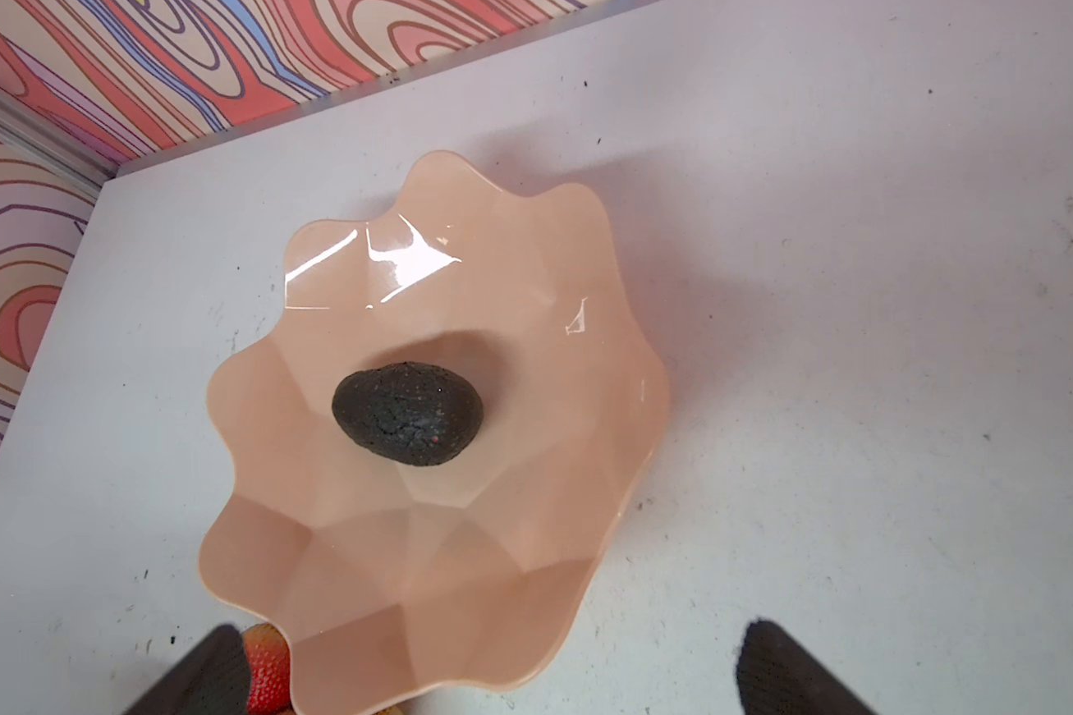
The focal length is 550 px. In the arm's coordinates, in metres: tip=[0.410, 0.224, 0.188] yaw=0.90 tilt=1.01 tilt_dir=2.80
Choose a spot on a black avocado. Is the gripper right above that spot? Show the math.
Black avocado: at (406, 413)
Spot straight below the gripper: (674, 634)
Error right in the image ≈ -0.106 m
Error up in the image ≈ 0.093 m
Image right, in the arm's axes = (cos(yaw), sin(yaw)) = (cos(0.90), sin(0.90)) = (0.622, 0.783)
Image up, in the arm's axes = (-sin(yaw), cos(yaw)) = (-0.783, 0.622)
Move = error right × image right + error up × image up = -0.106 × (0.622, 0.783) + 0.093 × (-0.783, 0.622) = (-0.139, -0.025) m
Goal = tip + move = (0.410, 0.224) + (-0.139, -0.025) = (0.271, 0.199) m
Distance to move = √((-0.139)² + (-0.025)²) = 0.141 m
Lined up (within 0.02 m)? 0.141 ≥ 0.02, so no
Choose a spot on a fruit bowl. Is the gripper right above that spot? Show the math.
Fruit bowl: at (496, 274)
Spot straight below the gripper: (674, 634)
Error right in the image ≈ -0.068 m
Error up in the image ≈ 0.172 m
Image right, in the arm's axes = (cos(yaw), sin(yaw)) = (cos(0.90), sin(0.90)) = (0.622, 0.783)
Image up, in the arm's axes = (-sin(yaw), cos(yaw)) = (-0.783, 0.622)
Move = error right × image right + error up × image up = -0.068 × (0.622, 0.783) + 0.172 × (-0.783, 0.622) = (-0.177, 0.054) m
Goal = tip + move = (0.410, 0.224) + (-0.177, 0.054) = (0.233, 0.278) m
Distance to move = √((-0.177)² + 0.054²) = 0.185 m
Lined up (within 0.02 m)? 0.185 ≥ 0.02, so no
